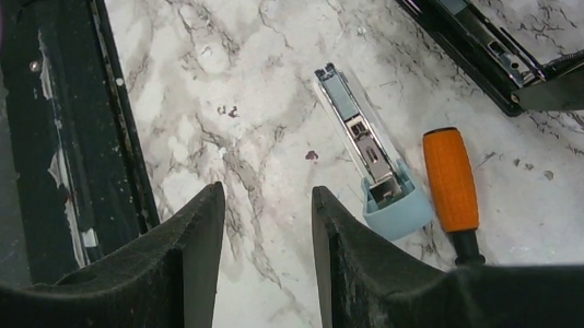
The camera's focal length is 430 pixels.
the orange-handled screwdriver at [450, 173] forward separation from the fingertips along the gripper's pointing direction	72 millimeters
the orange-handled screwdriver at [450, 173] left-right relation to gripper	Right
